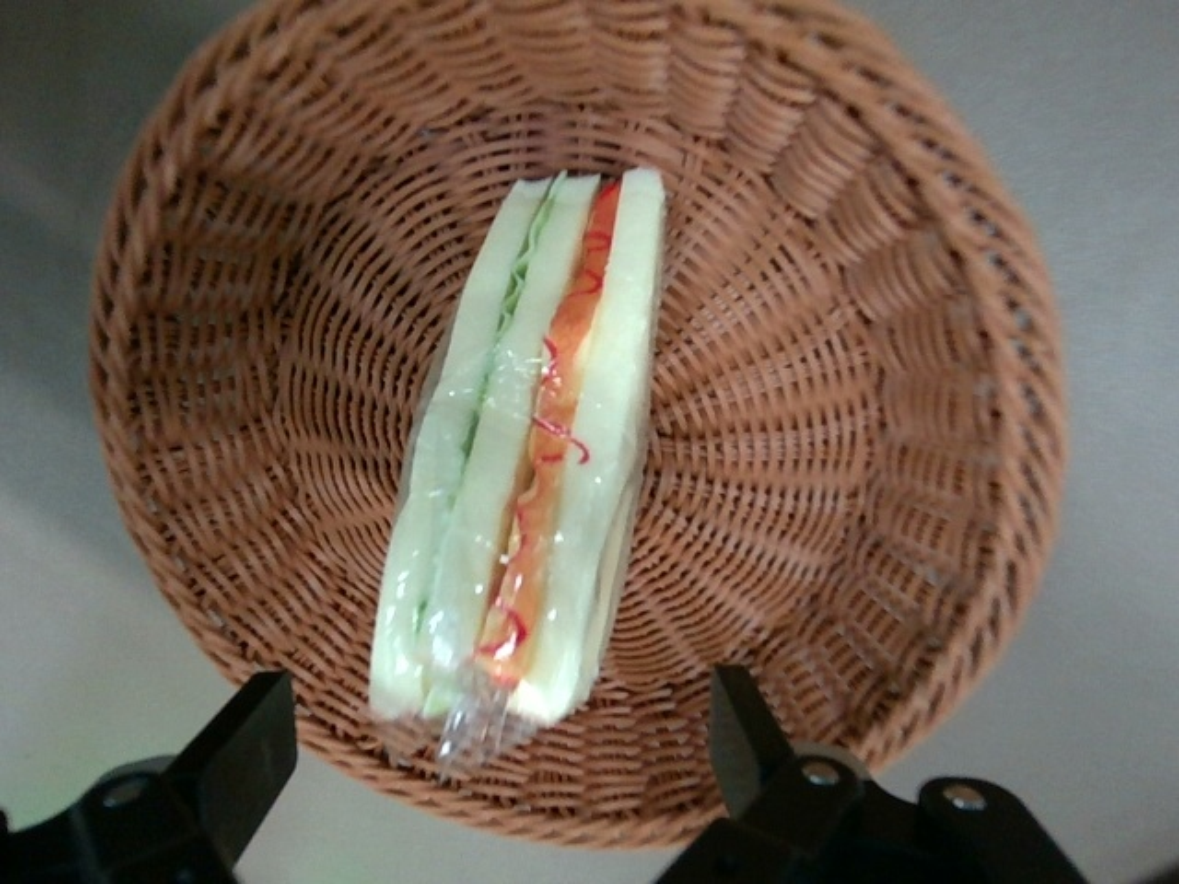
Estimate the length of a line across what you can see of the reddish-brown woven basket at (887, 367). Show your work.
True span ≈ 28.6 cm
Edge pixels: (98, 424), (1063, 424)
Span in pixels = 1063 − 98 = 965 px
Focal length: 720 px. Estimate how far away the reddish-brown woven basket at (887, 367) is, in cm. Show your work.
Depth = focal length × true span / span in pixels = 720 × 28.6 / 965 = 21.3 cm
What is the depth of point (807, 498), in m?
0.245
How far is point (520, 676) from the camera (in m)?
0.150
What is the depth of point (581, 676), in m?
0.155
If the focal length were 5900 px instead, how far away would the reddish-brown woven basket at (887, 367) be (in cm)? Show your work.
Depth = focal length × true span / span in pixels = 5900 × 28.6 / 965 = 174.9 cm
